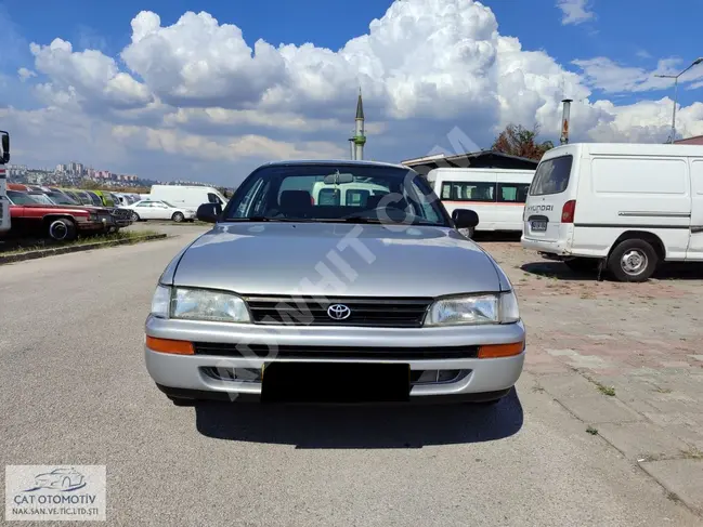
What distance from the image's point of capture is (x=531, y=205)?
974 centimetres

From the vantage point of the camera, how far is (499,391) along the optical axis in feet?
8.37

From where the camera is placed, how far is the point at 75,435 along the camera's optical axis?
9.19 feet

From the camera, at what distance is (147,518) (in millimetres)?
2113

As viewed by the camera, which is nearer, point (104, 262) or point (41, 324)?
point (41, 324)

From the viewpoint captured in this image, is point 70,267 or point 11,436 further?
point 70,267

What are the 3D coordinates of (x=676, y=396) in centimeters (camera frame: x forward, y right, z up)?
(354, 214, -88)

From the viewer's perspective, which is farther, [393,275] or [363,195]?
[363,195]

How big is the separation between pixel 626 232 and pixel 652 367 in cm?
506

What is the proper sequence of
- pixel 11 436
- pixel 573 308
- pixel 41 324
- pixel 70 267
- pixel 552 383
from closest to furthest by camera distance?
pixel 11 436
pixel 552 383
pixel 41 324
pixel 573 308
pixel 70 267

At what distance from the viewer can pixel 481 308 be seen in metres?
2.55

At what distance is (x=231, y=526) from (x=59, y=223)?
45.9 ft

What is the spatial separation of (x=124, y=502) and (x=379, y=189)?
2.67 metres

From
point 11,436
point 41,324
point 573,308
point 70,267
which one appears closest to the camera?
point 11,436

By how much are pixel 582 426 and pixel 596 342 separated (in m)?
2.09

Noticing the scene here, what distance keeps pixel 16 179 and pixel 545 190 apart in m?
24.2

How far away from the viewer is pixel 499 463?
104 inches

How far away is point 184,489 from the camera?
233 centimetres

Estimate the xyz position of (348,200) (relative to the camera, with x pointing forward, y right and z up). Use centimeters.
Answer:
(388, -2, 45)

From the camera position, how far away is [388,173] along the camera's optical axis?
4.23m

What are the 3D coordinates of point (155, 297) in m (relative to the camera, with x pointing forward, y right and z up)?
(2.59, -0.95, -0.16)

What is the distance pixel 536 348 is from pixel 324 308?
2.87 m

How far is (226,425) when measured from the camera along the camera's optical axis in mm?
2953
